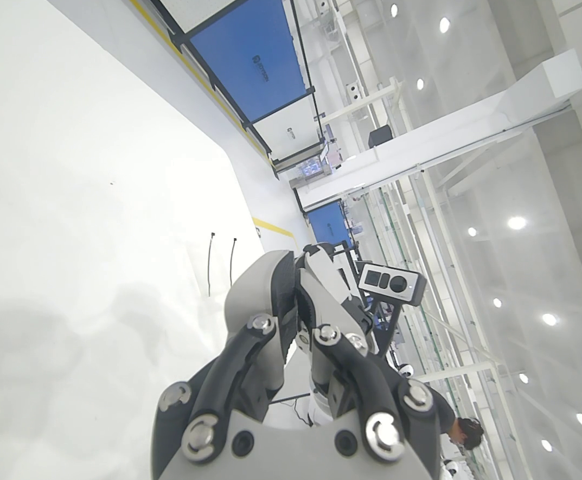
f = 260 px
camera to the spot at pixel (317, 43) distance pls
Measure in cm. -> 452.2 centimetres from the camera.
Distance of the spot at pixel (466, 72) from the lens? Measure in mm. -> Close to 3135 millimetres.
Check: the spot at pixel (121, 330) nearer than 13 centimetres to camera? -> no
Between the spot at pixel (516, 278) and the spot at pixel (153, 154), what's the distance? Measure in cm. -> Roughly 433.8 centimetres.
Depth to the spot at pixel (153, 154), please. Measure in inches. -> I'd estimate 15.2 inches.
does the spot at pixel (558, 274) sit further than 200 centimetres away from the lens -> yes
